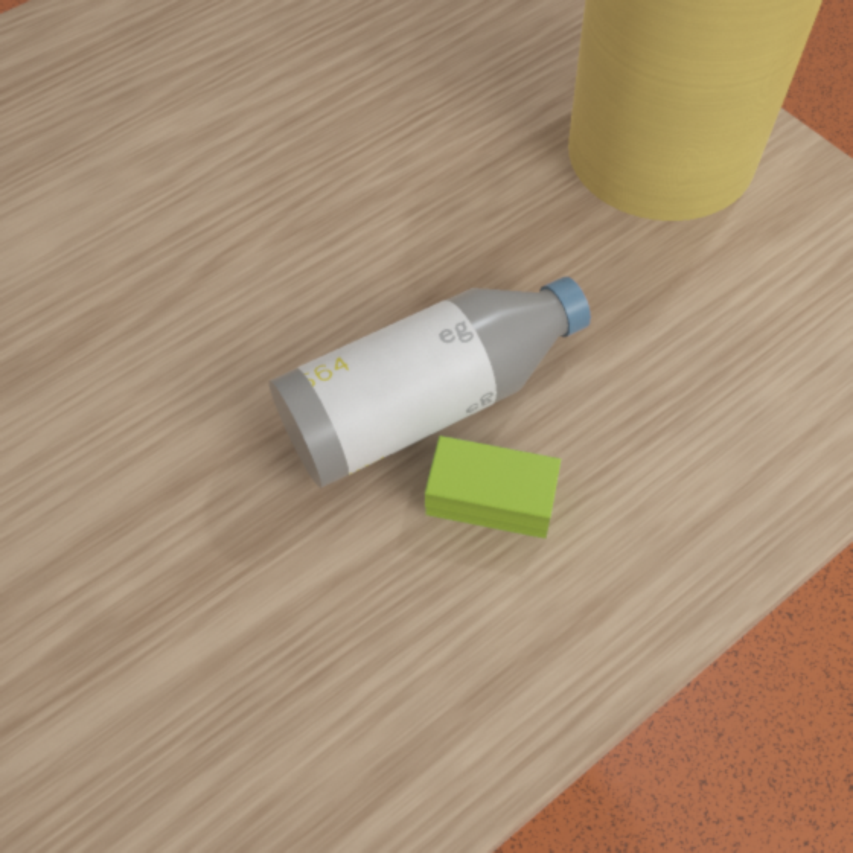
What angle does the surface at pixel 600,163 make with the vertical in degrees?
Around 1°.

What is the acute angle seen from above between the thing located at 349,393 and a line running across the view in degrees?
Around 29°.

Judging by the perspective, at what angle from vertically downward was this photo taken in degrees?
Around 30°.

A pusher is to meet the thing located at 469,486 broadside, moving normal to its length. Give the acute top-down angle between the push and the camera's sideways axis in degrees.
Around 75°.

